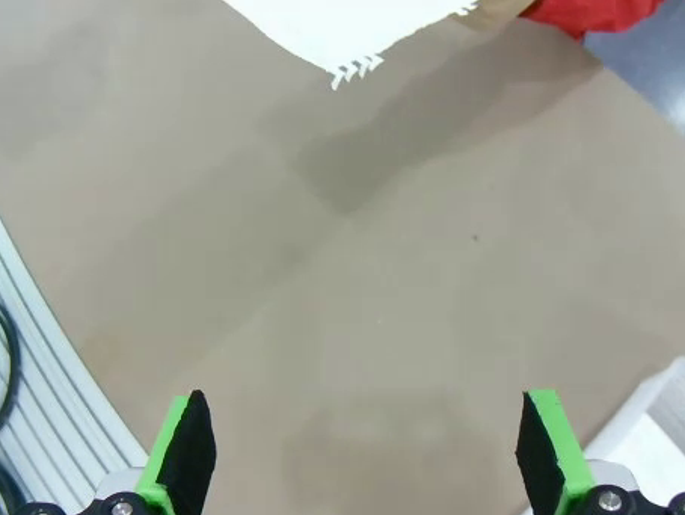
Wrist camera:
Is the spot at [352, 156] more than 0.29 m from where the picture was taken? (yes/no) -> yes
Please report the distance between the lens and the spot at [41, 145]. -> about 0.545 m
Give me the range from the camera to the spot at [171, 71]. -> about 0.557 m
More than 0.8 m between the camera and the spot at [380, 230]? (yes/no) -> no
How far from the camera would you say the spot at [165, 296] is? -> about 0.483 m
